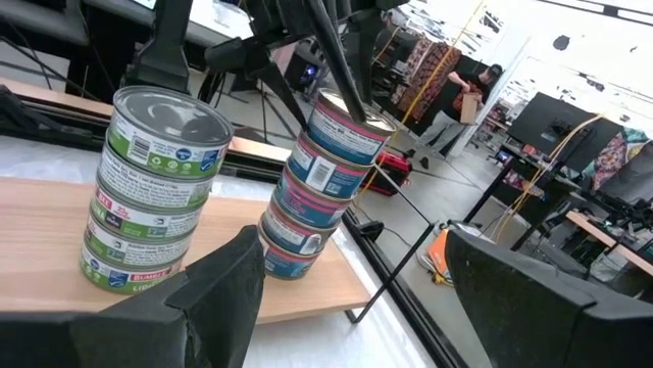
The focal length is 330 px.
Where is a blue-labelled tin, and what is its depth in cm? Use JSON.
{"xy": [330, 174], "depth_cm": 32.4}
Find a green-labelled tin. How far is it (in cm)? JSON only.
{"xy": [170, 134], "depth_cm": 22.1}
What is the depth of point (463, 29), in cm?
492.6
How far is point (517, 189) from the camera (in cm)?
323.4
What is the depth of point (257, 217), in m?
0.468
